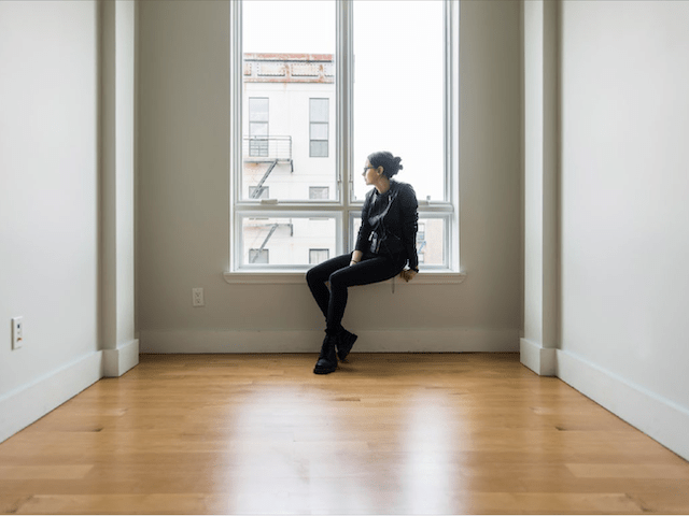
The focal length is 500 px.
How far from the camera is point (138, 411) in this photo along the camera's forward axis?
87.4 inches

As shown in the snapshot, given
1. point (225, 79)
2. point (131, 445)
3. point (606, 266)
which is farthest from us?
point (225, 79)

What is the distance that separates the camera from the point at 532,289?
3.07m

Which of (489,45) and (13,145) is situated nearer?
(13,145)

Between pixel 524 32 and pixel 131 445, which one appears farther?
pixel 524 32

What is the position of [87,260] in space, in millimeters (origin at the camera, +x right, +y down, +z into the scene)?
(-1384, 15, 2682)

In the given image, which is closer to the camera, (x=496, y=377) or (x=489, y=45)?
(x=496, y=377)

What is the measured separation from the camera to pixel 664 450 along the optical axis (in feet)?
5.90

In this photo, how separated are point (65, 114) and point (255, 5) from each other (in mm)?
1736

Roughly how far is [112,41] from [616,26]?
8.64 ft

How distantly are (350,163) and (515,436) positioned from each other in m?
2.24

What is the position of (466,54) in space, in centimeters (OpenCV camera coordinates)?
(85, -142, 345)

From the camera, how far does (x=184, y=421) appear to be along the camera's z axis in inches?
81.8

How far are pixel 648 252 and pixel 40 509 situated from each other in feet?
7.52

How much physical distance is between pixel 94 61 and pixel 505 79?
2.59m

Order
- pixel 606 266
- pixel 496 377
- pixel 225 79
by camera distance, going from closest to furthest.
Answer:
pixel 606 266 → pixel 496 377 → pixel 225 79

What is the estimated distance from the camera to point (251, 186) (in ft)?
11.7

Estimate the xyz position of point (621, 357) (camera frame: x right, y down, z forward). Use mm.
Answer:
(1249, 449, 2240)

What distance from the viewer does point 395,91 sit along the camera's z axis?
3.61 metres

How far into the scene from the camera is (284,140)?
3.56m

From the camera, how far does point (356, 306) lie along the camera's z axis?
3.44 meters

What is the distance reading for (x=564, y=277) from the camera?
2.81 metres

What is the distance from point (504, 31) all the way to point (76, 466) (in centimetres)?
350
